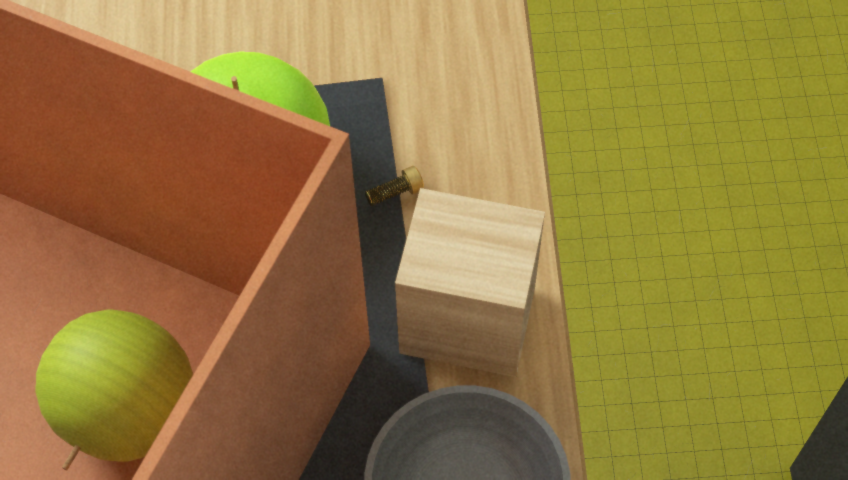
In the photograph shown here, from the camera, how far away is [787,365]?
1.574 metres

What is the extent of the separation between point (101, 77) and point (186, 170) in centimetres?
5.3

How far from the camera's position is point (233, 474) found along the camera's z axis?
1.657 ft

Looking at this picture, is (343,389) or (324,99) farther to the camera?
(324,99)

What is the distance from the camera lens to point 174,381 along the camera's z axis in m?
0.567

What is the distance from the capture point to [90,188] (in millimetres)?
609

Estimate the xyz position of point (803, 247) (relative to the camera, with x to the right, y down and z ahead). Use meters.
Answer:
(0.435, 0.009, 1.644)

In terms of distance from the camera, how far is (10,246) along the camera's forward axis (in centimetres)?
65.0

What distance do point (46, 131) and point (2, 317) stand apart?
3.96 inches

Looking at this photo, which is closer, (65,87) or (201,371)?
(201,371)

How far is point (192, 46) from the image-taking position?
70.9 centimetres

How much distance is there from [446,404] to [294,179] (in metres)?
0.130

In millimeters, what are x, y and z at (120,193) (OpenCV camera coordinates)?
(-127, -19, 599)

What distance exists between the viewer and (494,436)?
59.8cm

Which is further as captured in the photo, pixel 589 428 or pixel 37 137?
pixel 589 428

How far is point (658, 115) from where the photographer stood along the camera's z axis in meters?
1.732

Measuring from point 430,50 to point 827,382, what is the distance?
3.262 feet

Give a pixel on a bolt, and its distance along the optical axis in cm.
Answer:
(396, 186), 65.6 cm
